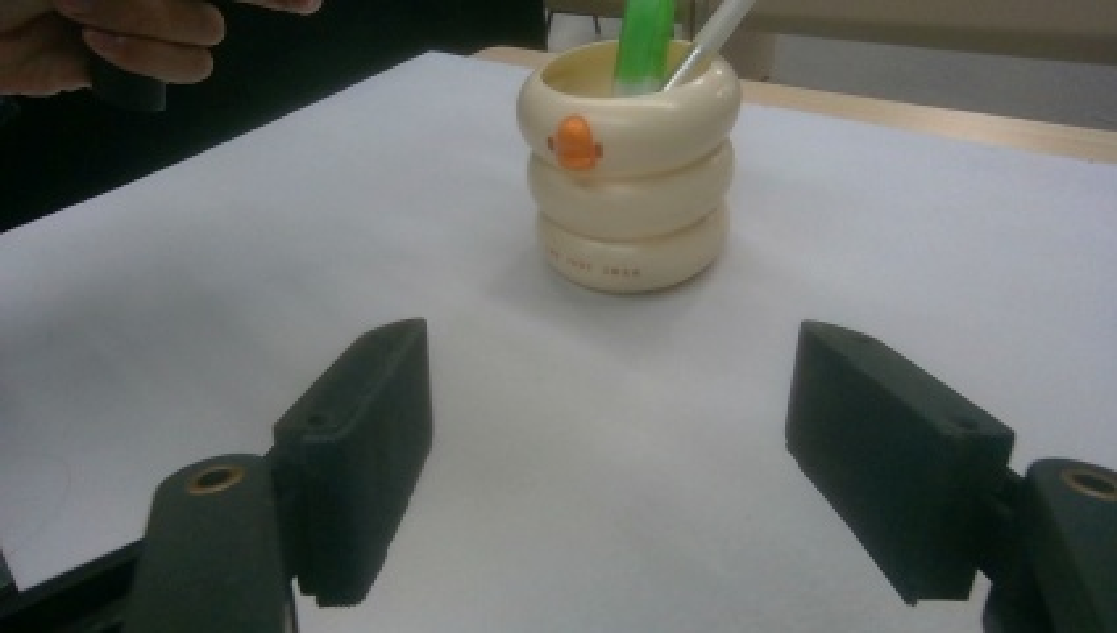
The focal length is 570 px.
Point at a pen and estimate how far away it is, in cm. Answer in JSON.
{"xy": [723, 27], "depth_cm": 24.6}
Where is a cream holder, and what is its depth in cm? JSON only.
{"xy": [630, 164], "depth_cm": 23.8}
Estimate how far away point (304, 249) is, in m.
0.360
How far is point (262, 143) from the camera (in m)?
0.495
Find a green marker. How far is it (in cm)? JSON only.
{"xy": [646, 69], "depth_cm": 27.0}
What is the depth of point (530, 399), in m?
0.248
